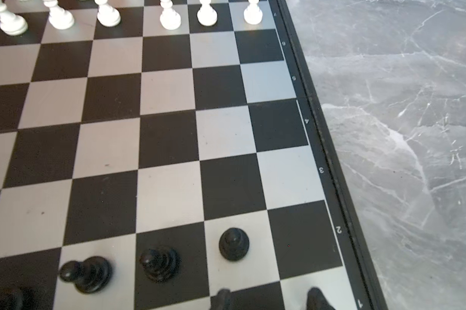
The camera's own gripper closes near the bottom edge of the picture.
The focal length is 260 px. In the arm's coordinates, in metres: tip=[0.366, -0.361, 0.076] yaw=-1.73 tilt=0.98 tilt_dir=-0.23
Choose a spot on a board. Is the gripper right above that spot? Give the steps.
Board: at (108, 141)
Going straight down, the gripper lands at: (259, 307)
Offset right in the picture ≈ -0.095 m
Offset up in the picture ≈ 0.085 m
Picture right, in the arm's axes = (cos(yaw), sin(yaw)) = (cos(-1.73), sin(-1.73)) = (-0.159, -0.987)
Picture up, in the arm's axes = (-sin(yaw), cos(yaw)) = (0.987, -0.159)
Move = offset right × picture right + offset up × picture up = -0.095 × (-0.159, -0.987) + 0.085 × (0.987, -0.159) = (0.099, 0.080) m
New position = tip + move = (0.366, -0.361) + (0.099, 0.080) = (0.465, -0.281) m
Distance to move = √(0.099² + 0.080²) = 0.127 m
Lined up (within 0.02 m)? 0.127 ≥ 0.02, so no
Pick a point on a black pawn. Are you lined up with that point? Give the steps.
Black pawn: at (90, 273)
Going straight down, the gripper lands at: (259, 307)
Offset right in the picture ≈ -0.078 m
Offset up in the picture ≈ 0.013 m
Picture right, in the arm's axes = (cos(yaw), sin(yaw)) = (cos(-1.73), sin(-1.73)) = (-0.159, -0.987)
Picture up, in the arm's axes = (-sin(yaw), cos(yaw)) = (0.987, -0.159)
Move = offset right × picture right + offset up × picture up = -0.078 × (-0.159, -0.987) + 0.013 × (0.987, -0.159) = (0.025, 0.075) m
New position = tip + move = (0.366, -0.361) + (0.025, 0.075) = (0.391, -0.286) m
Distance to move = √(0.025² + 0.075²) = 0.079 m
Lined up (within 0.02 m)? 0.079 ≥ 0.02, so no
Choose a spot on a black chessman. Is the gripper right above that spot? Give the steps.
Black chessman: at (3, 308)
Going straight down, the gripper lands at: (259, 307)
Offset right in the picture ≈ -0.111 m
Offset up in the picture ≈ -0.001 m
Picture right, in the arm's axes = (cos(yaw), sin(yaw)) = (cos(-1.73), sin(-1.73)) = (-0.159, -0.987)
Picture up, in the arm's axes = (-sin(yaw), cos(yaw)) = (0.987, -0.159)
Move = offset right × picture right + offset up × picture up = -0.111 × (-0.159, -0.987) + (-0.001) × (0.987, -0.159) = (0.017, 0.110) m
New position = tip + move = (0.366, -0.361) + (0.017, 0.110) = (0.383, -0.251) m
Distance to move = √(0.017² + 0.110²) = 0.111 m
Lined up (within 0.02 m)? 0.111 ≥ 0.02, so no
